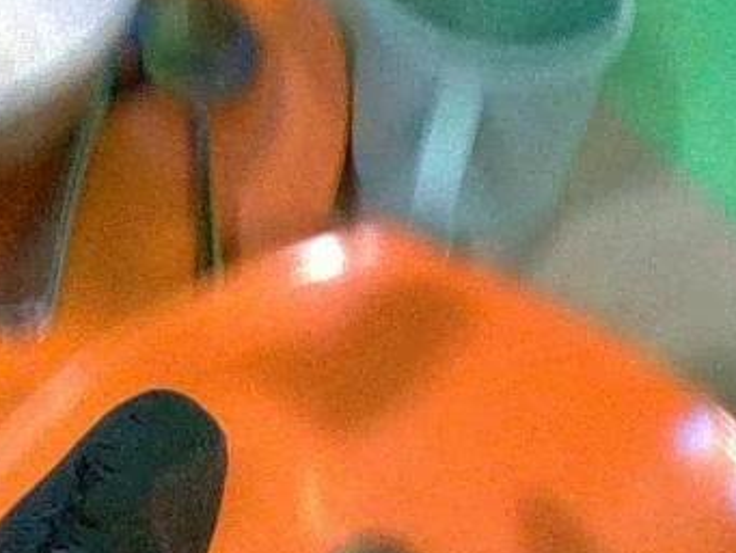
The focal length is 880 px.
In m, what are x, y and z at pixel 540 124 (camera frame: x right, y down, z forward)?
(0.051, -0.044, 0.259)

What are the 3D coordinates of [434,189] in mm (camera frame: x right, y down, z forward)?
(18, -23, 236)

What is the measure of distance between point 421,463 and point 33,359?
0.107 meters

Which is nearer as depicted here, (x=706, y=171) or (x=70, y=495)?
(x=70, y=495)

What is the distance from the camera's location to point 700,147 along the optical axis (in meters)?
0.302

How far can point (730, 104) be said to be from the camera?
0.930 ft

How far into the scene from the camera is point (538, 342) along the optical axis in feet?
0.670

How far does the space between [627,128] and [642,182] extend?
2.4cm

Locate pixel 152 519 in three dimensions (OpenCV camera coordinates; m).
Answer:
(-0.019, 0.022, 0.080)

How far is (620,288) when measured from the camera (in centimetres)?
28.6

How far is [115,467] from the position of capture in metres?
0.080

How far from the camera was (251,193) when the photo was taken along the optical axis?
0.919 ft

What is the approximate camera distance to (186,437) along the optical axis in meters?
0.091

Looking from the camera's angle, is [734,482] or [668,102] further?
[668,102]

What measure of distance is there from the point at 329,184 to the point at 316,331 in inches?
3.60

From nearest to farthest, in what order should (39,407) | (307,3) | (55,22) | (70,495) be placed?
(70,495) < (39,407) < (55,22) < (307,3)

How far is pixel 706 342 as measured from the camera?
277mm

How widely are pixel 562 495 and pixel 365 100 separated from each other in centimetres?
12.4

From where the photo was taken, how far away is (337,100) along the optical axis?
0.308m

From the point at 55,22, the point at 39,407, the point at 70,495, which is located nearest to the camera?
the point at 70,495

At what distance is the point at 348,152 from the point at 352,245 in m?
0.098

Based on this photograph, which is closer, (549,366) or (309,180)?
(549,366)

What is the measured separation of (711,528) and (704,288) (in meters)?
0.124
